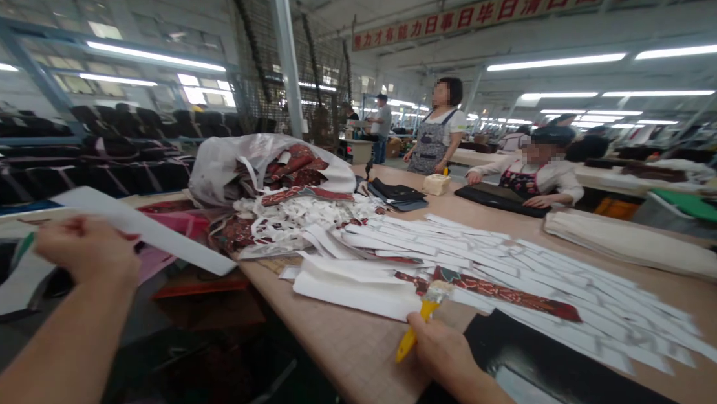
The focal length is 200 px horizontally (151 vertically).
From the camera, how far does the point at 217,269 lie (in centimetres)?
41.0

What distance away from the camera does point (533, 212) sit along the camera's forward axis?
841 mm

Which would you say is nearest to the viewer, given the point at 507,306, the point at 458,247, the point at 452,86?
the point at 507,306

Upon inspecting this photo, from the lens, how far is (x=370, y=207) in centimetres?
72.3

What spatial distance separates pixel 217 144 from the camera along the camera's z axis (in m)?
0.593

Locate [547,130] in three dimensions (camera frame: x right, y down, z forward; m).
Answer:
(0.950, -0.481, 0.953)

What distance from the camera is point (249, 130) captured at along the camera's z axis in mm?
1523

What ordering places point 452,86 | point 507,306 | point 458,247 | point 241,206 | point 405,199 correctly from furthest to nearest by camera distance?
1. point 452,86
2. point 405,199
3. point 241,206
4. point 458,247
5. point 507,306

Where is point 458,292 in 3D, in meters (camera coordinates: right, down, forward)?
(0.221, 0.264, 0.415)

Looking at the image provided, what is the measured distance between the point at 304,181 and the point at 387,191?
1.333 feet

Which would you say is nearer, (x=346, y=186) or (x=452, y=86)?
(x=346, y=186)

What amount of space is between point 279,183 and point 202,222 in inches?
10.91

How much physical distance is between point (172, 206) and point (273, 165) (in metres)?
0.373

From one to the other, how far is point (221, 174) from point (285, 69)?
85.6 cm

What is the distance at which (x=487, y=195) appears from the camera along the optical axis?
96.6 centimetres

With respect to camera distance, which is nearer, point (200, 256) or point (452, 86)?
point (200, 256)

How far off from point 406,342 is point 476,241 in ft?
1.463

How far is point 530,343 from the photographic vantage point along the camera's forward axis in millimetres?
309

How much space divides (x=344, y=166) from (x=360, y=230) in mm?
328

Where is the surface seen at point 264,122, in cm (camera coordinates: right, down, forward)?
(-63.4, -72.3, 149.2)

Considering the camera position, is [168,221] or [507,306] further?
[168,221]

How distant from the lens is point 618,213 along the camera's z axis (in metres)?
1.514

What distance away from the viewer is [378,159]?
4388 millimetres
